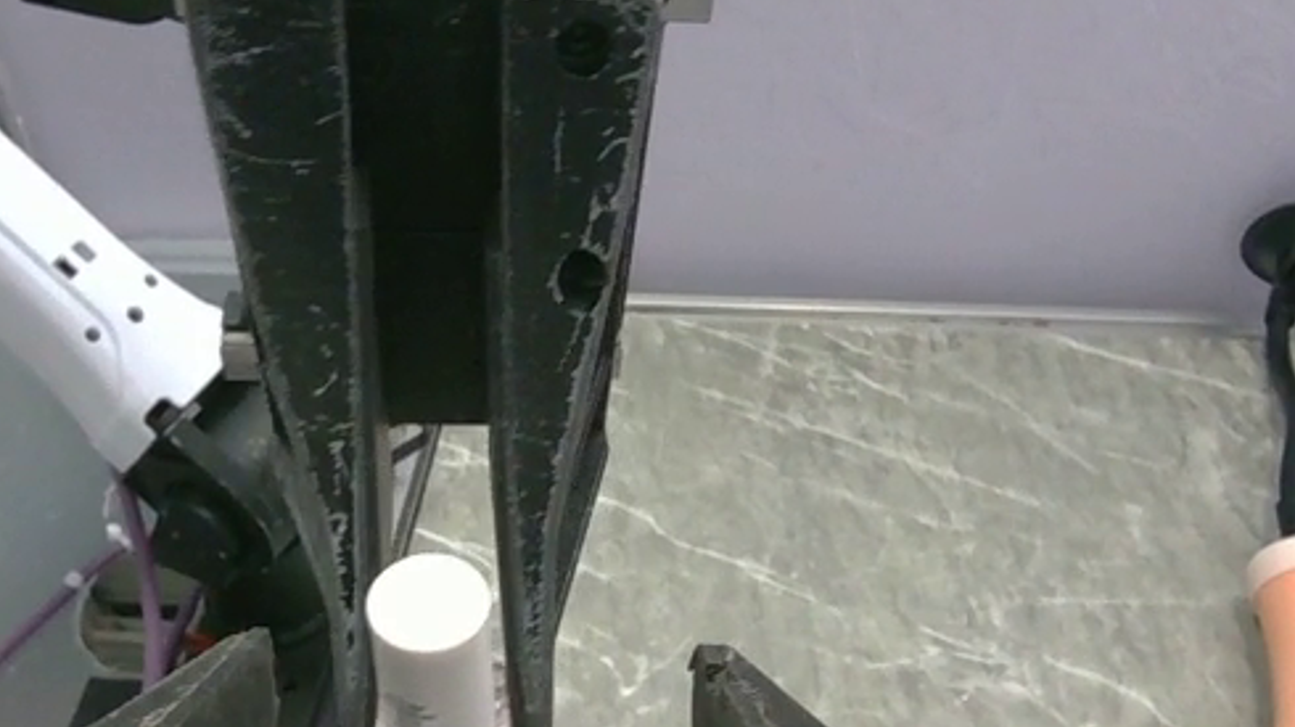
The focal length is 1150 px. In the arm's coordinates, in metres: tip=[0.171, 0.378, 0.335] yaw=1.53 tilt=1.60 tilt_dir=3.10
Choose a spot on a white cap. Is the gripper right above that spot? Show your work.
White cap: at (429, 606)
Going straight down, the gripper lands at: (479, 667)
Gap right in the picture ≈ -0.006 m
Gap up in the picture ≈ 0.004 m
Picture right, in the arm's axes = (cos(yaw), sin(yaw)) = (cos(1.53), sin(1.53)) = (0.041, 0.999)
Picture up, in the arm's axes = (-sin(yaw), cos(yaw)) = (-0.999, 0.041)
Move = gap right × picture right + gap up × picture up = -0.006 × (0.041, 0.999) + 0.004 × (-0.999, 0.041) = (-0.004, -0.006) m
Goal = tip + move = (0.171, 0.378) + (-0.004, -0.006) = (0.167, 0.372) m
Distance to move = √((-0.004)² + (-0.006)²) = 0.007 m
Lined up (within 0.02 m)? 0.007 < 0.02, so yes
